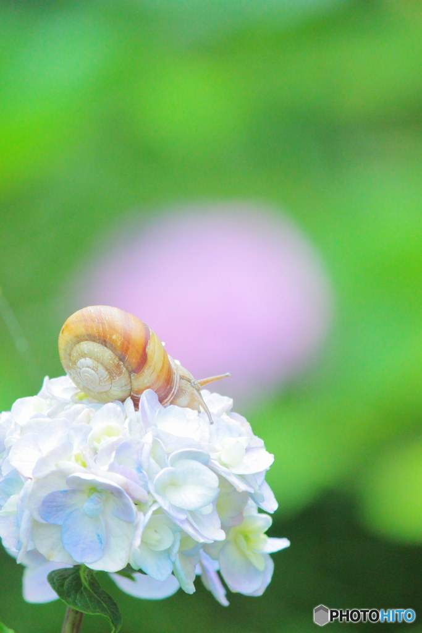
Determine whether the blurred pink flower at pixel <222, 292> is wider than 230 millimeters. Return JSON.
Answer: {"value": false}
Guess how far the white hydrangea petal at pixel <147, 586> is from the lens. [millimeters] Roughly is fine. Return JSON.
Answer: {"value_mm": 220}
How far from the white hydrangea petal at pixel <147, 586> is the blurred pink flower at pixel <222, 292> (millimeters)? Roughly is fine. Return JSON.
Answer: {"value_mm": 247}
